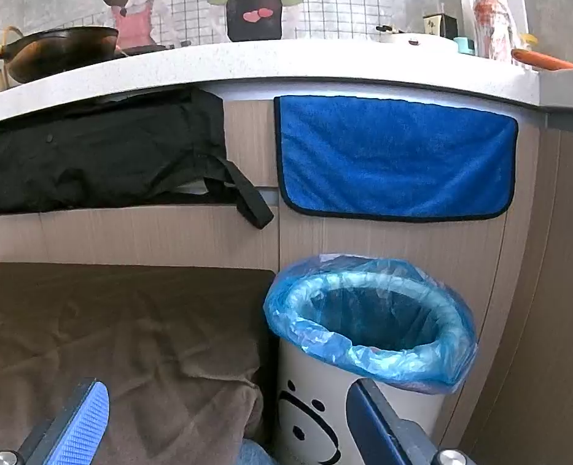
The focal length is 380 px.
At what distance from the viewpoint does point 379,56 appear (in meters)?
0.456

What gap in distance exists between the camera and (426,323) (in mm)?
465

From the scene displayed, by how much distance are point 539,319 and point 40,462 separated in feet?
2.000

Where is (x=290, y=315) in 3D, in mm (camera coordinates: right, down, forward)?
(5, 89, 402)

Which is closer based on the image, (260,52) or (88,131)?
(260,52)

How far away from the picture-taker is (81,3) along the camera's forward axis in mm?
959

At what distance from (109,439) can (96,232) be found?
0.426m

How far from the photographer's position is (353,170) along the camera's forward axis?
51.6 cm

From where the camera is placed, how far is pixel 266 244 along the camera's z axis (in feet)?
1.873

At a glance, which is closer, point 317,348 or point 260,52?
point 317,348

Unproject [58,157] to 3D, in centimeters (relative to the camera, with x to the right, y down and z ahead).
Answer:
(-36.6, -13.5, 52.9)

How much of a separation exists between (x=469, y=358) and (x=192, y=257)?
1.407ft

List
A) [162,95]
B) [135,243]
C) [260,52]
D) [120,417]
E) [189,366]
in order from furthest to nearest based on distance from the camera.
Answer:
[135,243], [162,95], [260,52], [189,366], [120,417]

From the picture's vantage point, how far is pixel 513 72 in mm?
440

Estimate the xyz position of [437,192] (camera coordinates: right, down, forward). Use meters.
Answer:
(0.219, -0.062, 0.515)

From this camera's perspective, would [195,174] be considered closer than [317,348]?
No

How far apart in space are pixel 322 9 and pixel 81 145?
0.789 meters

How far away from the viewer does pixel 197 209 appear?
0.564 meters

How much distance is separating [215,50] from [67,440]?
50.1 centimetres

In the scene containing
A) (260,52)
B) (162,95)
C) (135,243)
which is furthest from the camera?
(135,243)

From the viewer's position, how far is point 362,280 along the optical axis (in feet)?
1.769

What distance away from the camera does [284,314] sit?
40.2 centimetres

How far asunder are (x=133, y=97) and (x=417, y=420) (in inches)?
23.34
